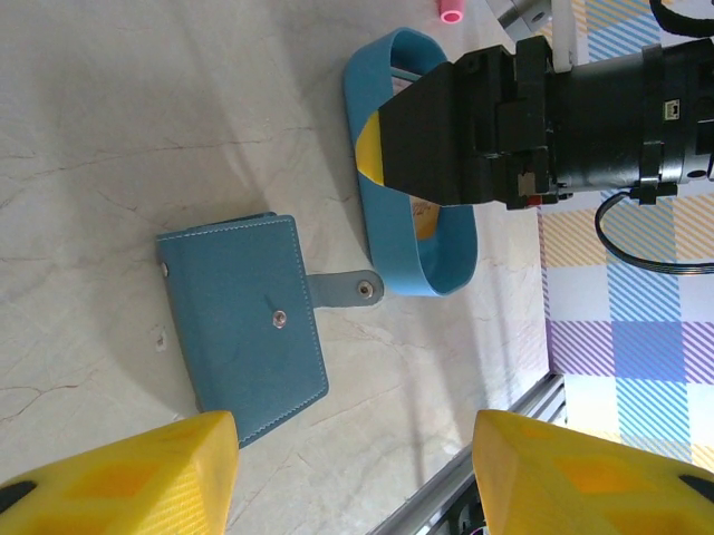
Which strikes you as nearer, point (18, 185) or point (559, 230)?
point (18, 185)

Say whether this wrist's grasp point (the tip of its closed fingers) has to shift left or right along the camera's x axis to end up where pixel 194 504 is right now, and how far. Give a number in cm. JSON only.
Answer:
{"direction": "left", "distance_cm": 2.6}

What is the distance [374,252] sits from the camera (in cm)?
31.0

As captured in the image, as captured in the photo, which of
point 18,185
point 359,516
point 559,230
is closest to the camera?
point 18,185

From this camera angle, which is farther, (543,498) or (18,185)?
(18,185)

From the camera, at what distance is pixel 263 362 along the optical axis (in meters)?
0.22

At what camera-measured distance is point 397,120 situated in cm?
19.7

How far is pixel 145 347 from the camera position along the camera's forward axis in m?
0.19

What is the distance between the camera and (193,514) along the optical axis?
0.07 meters

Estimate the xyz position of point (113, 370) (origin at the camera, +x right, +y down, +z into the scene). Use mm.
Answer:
(-99, 42, 181)

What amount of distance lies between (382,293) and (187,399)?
0.370ft

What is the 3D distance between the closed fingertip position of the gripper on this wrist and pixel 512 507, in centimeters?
3.4

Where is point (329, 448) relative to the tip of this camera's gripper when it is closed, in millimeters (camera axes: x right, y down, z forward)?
(-14, 80, 186)

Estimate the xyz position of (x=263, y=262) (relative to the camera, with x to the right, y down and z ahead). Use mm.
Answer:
(-44, -3, 222)

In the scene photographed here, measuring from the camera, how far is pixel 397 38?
296 mm

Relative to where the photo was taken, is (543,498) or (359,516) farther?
(359,516)

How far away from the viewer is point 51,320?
16.5 cm

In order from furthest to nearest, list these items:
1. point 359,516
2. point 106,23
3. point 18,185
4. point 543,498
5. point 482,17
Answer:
point 482,17
point 359,516
point 106,23
point 18,185
point 543,498

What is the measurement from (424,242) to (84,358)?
10.45 inches

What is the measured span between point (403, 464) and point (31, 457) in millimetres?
258

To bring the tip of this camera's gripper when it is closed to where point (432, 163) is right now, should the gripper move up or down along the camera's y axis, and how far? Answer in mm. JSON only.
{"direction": "up", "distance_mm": 81}

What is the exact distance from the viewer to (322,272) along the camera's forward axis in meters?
0.28

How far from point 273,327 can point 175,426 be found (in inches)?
5.58

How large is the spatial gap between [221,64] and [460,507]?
40.8cm

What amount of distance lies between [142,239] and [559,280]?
0.67 meters

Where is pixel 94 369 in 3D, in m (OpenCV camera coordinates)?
(-0.103, 0.041, 0.175)

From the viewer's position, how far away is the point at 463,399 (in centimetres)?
43.1
